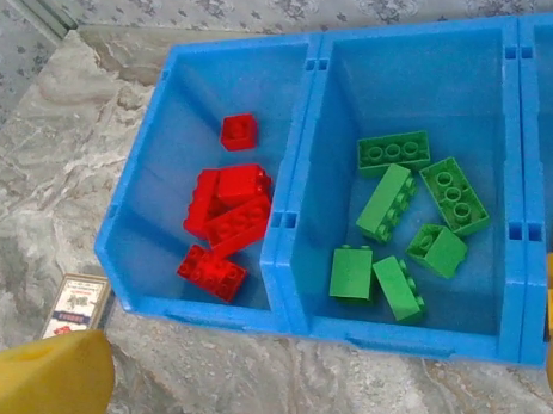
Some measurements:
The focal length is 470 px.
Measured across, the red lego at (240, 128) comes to 4 cm.
